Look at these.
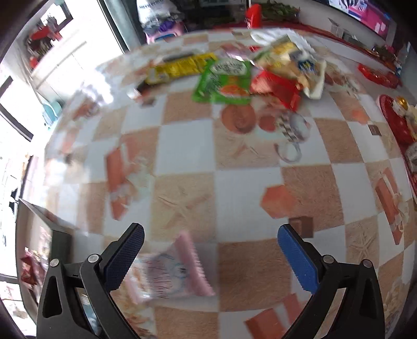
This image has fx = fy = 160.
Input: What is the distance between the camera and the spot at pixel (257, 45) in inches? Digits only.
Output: 9.1
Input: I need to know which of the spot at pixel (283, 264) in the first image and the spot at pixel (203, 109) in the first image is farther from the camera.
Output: spot at pixel (203, 109) in the first image
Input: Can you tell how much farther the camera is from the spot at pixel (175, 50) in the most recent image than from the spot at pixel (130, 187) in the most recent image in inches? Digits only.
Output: 4.5
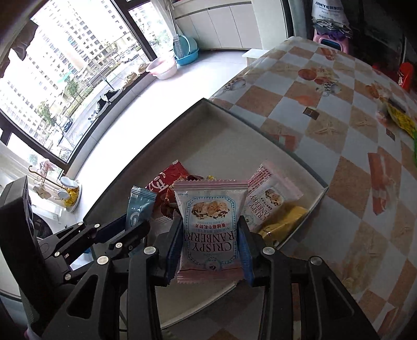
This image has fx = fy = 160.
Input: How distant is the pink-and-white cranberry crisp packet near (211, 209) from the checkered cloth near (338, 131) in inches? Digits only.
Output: 8.8
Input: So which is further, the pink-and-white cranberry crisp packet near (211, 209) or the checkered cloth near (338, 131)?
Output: checkered cloth
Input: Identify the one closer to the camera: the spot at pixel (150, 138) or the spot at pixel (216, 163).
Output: spot at pixel (216, 163)
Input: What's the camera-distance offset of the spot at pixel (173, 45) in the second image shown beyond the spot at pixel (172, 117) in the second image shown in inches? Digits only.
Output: 10.3
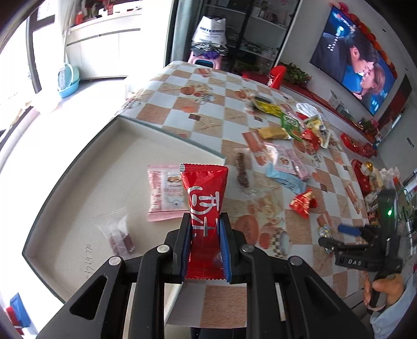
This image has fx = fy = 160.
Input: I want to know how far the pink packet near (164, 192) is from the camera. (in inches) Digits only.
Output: 8.0
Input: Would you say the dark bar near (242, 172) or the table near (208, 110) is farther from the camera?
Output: table
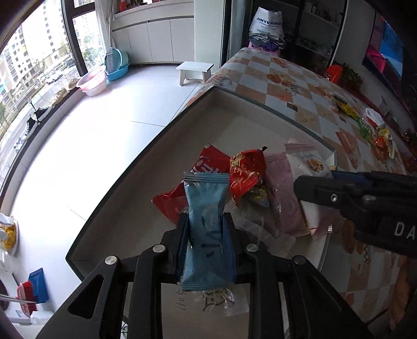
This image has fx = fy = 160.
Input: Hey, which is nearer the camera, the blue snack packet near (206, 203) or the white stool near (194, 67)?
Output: blue snack packet
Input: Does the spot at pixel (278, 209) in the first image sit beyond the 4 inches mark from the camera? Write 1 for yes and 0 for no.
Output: 1
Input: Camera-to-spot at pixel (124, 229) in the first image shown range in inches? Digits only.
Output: 5.6
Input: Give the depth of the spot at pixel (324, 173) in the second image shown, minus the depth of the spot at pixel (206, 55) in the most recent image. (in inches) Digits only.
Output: -40.8
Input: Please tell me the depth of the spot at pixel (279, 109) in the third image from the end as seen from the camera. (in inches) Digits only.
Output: 8.8
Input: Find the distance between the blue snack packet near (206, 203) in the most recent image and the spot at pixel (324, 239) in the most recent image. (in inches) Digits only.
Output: 5.1
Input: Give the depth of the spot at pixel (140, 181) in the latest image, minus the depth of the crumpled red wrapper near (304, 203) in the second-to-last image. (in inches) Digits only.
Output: -3.4
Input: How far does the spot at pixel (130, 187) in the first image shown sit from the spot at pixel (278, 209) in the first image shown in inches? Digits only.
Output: 6.0
